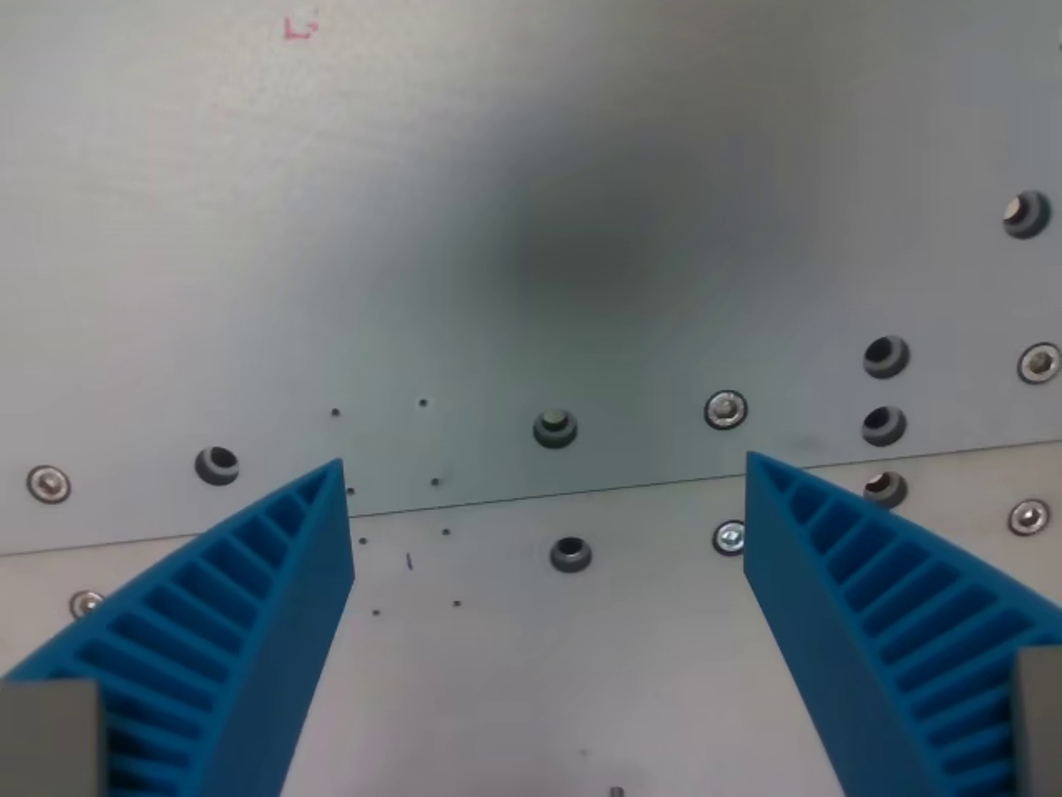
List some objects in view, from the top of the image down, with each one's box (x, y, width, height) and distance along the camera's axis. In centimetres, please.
- silver metal screw: [705, 390, 43, 40]; 41.4 cm
- silver metal screw: [27, 465, 44, 40]; 42.1 cm
- silver metal screw: [1009, 498, 41, 38]; 43.9 cm
- silver metal screw: [714, 521, 31, 35]; 43.7 cm
- silver metal screw: [70, 591, 33, 28]; 44.5 cm

